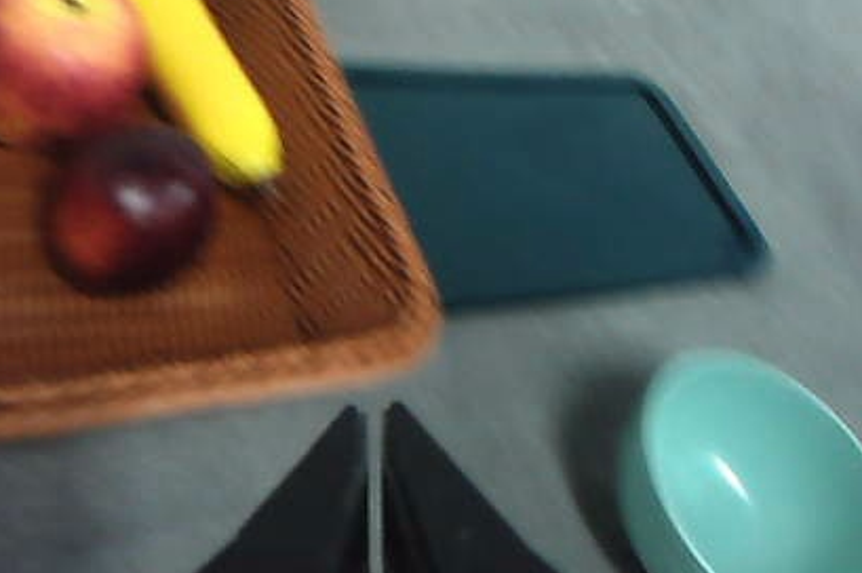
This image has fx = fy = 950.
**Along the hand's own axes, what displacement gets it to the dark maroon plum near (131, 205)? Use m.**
0.09 to the left; 0.05 down; 0.21 forward

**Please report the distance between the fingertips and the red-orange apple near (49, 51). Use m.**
0.28

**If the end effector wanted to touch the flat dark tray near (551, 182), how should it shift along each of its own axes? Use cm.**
10 to the right; 10 down; 40 forward

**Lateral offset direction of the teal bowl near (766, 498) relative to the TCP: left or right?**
right

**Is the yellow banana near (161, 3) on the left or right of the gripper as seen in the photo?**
left

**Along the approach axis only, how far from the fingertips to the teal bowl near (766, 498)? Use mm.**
254

